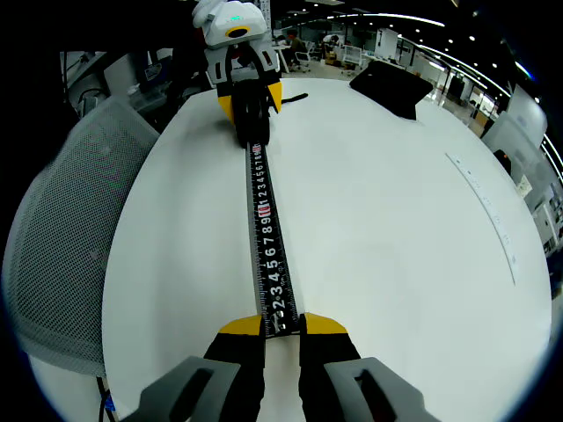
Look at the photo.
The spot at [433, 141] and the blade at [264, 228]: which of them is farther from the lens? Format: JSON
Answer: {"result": "spot at [433, 141]"}
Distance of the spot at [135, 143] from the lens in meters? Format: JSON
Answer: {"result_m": 0.264}
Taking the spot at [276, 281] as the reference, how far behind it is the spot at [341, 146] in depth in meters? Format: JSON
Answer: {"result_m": 0.100}
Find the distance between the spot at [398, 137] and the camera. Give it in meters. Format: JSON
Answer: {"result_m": 0.252}
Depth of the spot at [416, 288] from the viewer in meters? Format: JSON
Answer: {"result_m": 0.130}
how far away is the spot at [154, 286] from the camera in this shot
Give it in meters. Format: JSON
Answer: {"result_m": 0.135}
